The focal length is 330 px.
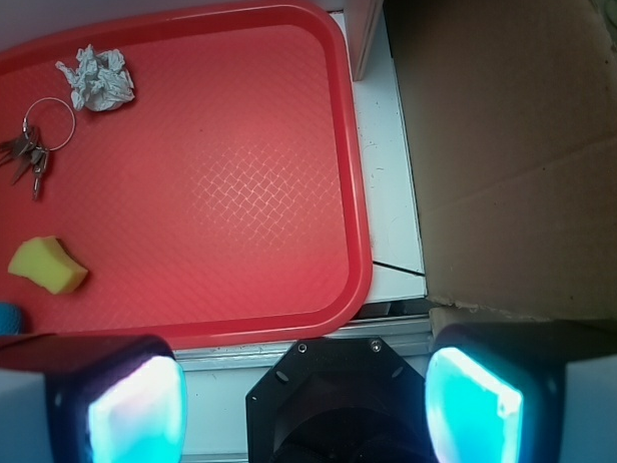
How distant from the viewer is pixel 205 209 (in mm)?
312

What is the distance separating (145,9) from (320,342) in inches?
14.32

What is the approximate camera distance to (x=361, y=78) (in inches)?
12.53

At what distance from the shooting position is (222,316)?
0.992 ft

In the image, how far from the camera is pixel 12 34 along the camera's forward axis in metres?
0.29

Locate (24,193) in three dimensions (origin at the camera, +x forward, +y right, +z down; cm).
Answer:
(30.7, -29.0, -3.9)

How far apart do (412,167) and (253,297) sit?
19.1cm

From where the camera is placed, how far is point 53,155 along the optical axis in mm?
312

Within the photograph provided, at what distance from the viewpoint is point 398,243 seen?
312 mm

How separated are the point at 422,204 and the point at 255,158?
0.16 m

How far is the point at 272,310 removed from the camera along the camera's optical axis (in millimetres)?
305

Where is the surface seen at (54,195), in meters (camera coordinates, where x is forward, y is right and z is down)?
(0.308, -0.254, -0.036)

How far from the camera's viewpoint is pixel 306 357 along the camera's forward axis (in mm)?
283

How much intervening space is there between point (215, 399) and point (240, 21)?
371mm

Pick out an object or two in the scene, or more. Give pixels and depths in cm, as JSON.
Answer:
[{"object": "ball", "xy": [4, 317], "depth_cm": 28.1}, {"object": "sponge", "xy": [47, 264], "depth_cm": 27.3}]
